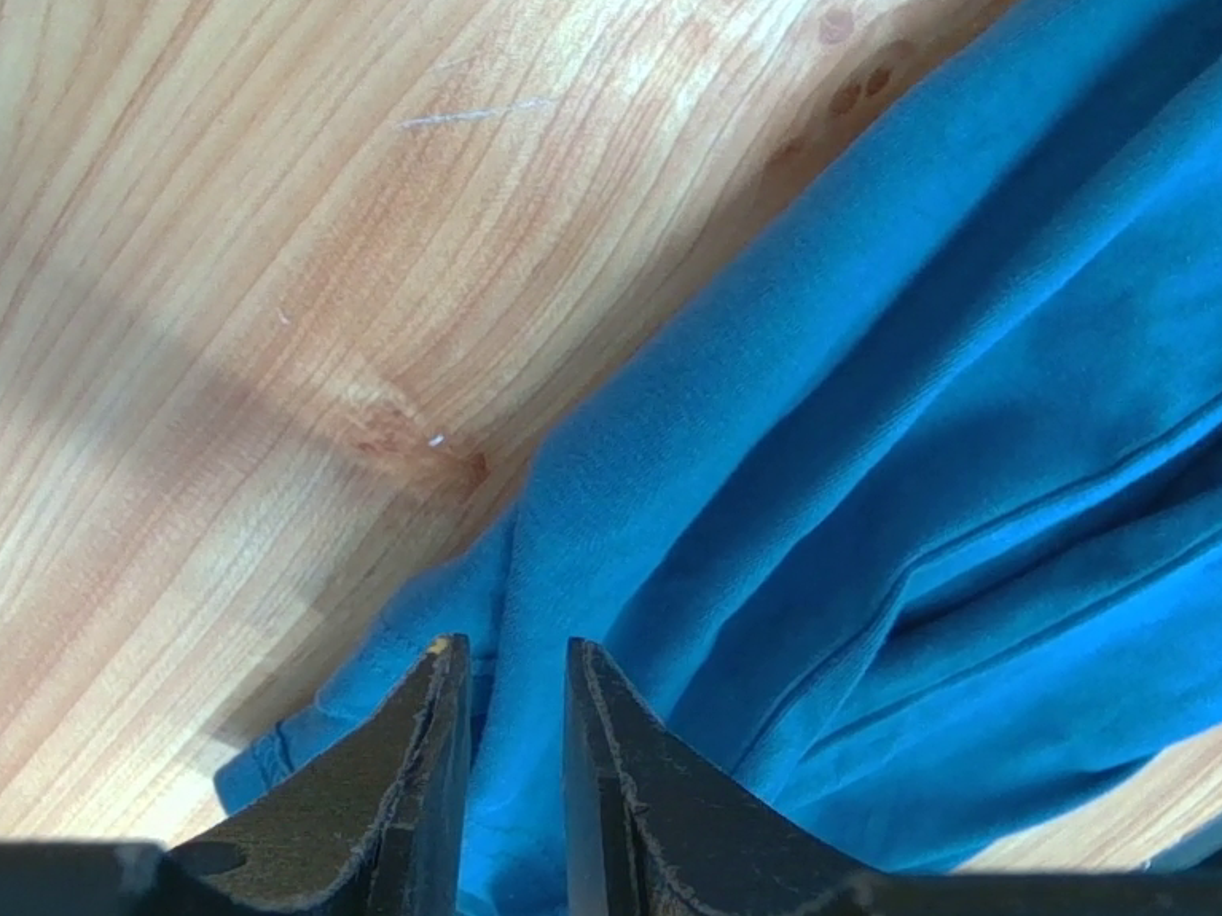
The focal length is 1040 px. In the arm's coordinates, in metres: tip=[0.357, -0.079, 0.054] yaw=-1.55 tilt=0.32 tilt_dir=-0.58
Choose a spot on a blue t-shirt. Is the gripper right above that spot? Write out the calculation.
Blue t-shirt: pixel (1023, 317)
Where the gripper would land: (484, 544)
Error right in the image ≈ 0.093 m
Error up in the image ≈ 0.032 m
Image right, in the arm's axes = (cos(yaw), sin(yaw)) = (cos(-1.55), sin(-1.55)) = (0.021, -1.000)
Image up, in the arm's axes = (-sin(yaw), cos(yaw)) = (1.000, 0.021)
Move = error right * image right + error up * image up = 0.093 * (0.021, -1.000) + 0.032 * (1.000, 0.021) = (0.034, -0.092) m
New position = tip + move = (0.357, -0.079) + (0.034, -0.092) = (0.391, -0.171) m
Length of the move = sqrt(0.034^2 + (-0.092)^2) = 0.098 m
Lined up (within 0.02 m)? 0.098 >= 0.02, so no
